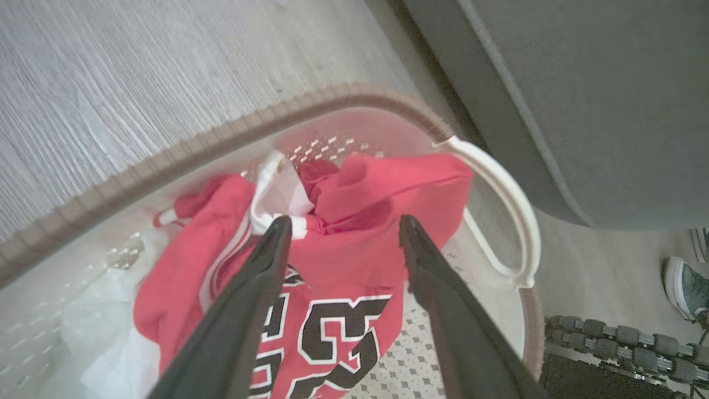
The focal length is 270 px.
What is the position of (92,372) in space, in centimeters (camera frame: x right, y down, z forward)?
(-15.4, 10.8, 14.9)

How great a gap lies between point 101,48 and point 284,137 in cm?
22.4

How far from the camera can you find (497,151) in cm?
32.2

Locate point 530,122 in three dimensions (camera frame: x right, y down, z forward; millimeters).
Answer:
(172, -66, 258)

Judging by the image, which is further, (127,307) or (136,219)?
(127,307)

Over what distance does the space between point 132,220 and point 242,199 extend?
0.048 m

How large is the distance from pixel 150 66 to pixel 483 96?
0.326 meters

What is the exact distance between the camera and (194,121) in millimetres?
248

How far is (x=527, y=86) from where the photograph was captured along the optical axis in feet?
0.793

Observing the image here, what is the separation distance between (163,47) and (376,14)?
0.252 m

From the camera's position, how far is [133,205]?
0.349 ft

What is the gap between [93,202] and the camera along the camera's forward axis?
0.091 meters

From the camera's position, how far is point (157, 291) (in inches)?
4.94

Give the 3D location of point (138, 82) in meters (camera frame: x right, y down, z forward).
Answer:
(-0.190, -0.095, 0.234)

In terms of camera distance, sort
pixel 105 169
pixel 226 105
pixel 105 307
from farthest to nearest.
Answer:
pixel 226 105
pixel 105 169
pixel 105 307

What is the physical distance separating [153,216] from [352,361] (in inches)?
6.02

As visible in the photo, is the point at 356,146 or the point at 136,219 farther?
the point at 356,146

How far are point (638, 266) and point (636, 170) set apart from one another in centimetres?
59.4

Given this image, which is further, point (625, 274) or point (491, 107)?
point (625, 274)

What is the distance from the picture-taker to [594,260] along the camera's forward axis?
51.5 centimetres

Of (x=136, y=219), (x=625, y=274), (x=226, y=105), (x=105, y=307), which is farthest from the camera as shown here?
(x=625, y=274)

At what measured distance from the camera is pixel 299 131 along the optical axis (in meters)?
0.145

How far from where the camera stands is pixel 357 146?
0.633 ft
